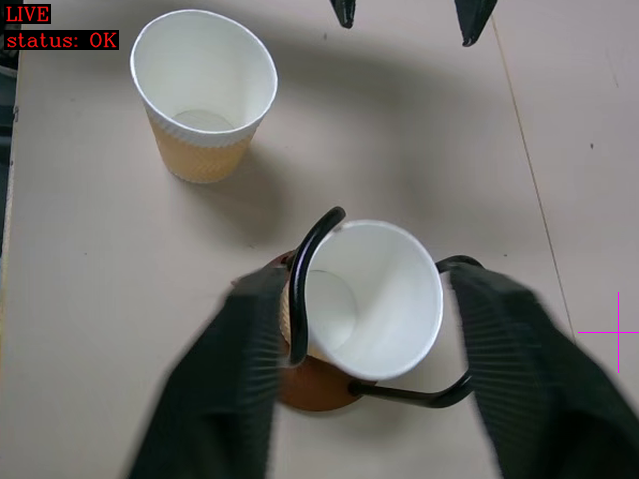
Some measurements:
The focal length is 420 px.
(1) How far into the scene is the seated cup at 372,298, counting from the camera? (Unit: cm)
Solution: 27.1
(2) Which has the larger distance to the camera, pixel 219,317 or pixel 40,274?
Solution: pixel 40,274
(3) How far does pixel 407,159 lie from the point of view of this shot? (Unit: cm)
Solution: 34.2
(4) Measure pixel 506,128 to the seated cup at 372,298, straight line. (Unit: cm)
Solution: 23.4
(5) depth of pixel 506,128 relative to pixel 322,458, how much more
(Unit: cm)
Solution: 12.8
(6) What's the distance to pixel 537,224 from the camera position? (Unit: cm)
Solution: 37.3
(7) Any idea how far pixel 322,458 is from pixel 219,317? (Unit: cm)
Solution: 22.1
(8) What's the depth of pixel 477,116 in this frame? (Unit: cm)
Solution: 38.3
